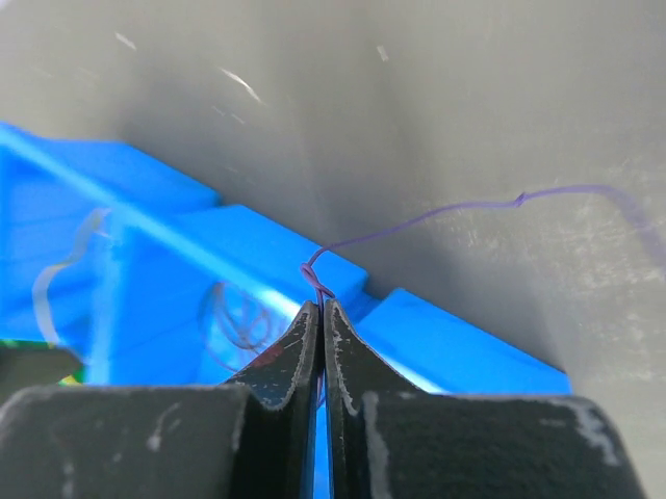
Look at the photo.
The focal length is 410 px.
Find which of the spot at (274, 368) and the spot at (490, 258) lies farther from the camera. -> The spot at (490, 258)
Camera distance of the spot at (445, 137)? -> Around 266 mm
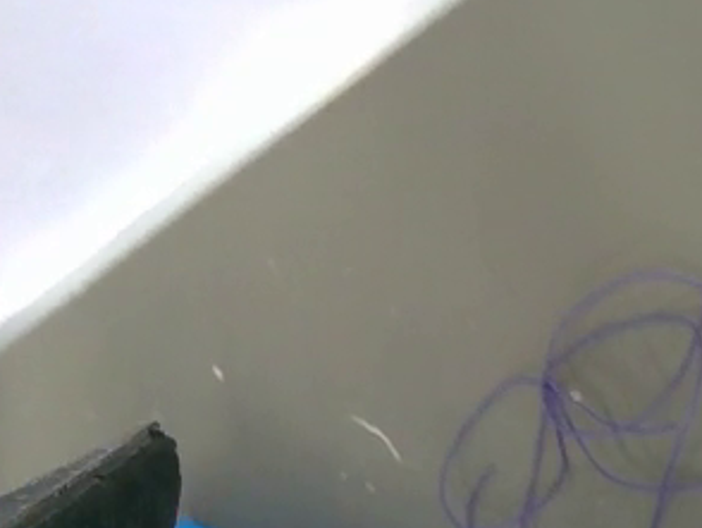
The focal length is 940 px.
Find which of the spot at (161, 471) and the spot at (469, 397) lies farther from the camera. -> The spot at (469, 397)
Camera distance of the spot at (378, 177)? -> Around 527 mm
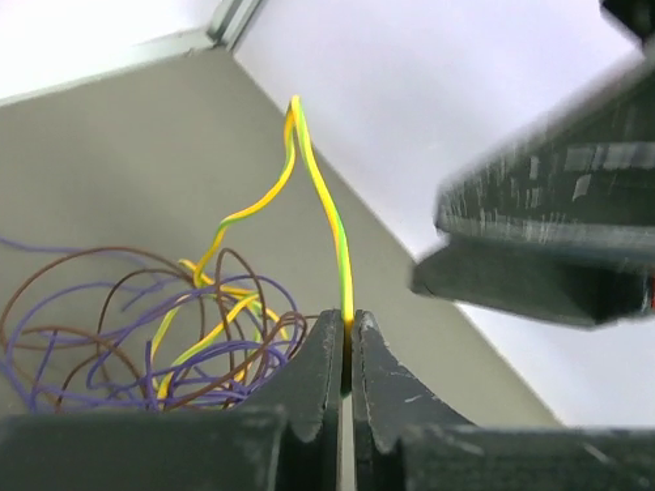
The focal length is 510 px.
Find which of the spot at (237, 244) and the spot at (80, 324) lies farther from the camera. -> The spot at (237, 244)
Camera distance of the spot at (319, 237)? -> Around 473 mm
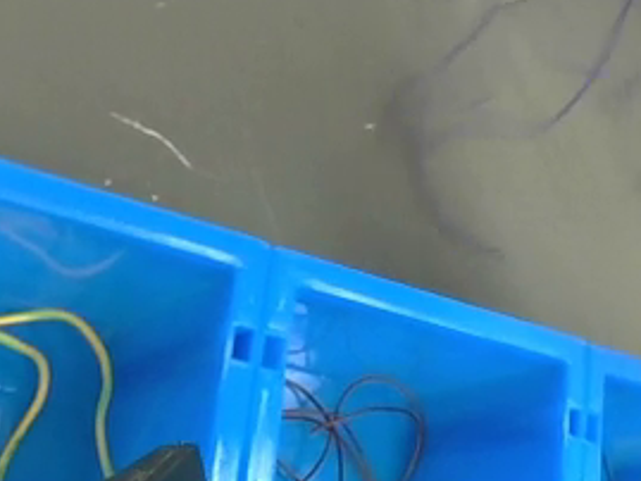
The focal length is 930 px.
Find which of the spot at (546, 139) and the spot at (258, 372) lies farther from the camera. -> The spot at (546, 139)
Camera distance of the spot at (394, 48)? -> Around 524 mm
